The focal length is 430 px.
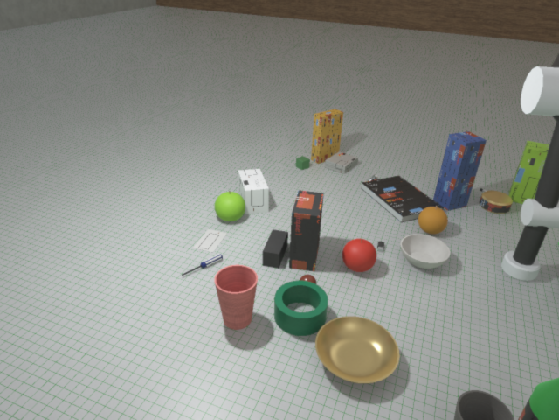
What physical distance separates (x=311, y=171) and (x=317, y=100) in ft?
2.576

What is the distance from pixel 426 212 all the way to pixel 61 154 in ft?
3.962

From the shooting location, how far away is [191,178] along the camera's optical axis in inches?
53.47

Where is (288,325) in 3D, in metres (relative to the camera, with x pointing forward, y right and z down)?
(0.813, 0.017, 0.219)

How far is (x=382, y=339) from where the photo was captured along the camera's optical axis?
0.795 m

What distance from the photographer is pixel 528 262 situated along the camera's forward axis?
37.90 inches

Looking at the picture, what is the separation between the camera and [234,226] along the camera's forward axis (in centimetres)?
113.4

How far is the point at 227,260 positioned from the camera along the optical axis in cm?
101.1

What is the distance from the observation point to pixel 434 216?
1087 mm

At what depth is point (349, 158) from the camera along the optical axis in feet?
4.744

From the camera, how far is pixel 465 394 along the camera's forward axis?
2.010 ft

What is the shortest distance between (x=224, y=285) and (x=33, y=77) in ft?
6.700

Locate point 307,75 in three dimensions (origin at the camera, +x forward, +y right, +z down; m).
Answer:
(2.473, 0.165, -0.778)

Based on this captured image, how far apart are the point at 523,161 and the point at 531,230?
37.7 centimetres
